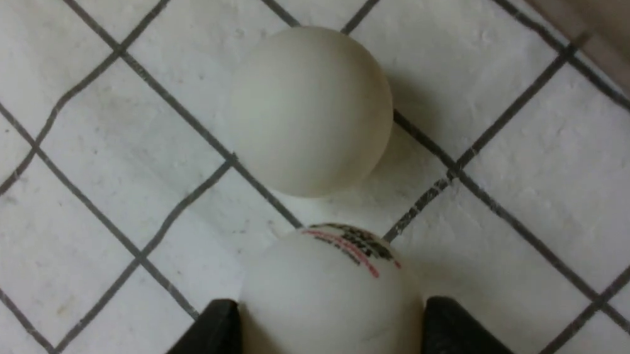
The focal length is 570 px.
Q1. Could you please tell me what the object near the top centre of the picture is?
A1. A plain white ball

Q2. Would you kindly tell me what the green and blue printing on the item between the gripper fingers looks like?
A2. The printing on that item is actually red and black, not green and blue.

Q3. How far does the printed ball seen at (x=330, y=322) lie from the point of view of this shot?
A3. about 107 millimeters

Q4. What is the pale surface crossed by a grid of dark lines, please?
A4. A tiled surface

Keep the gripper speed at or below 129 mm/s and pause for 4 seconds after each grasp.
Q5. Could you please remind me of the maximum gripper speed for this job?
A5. The maximum gripper speed is 129 mm/s.

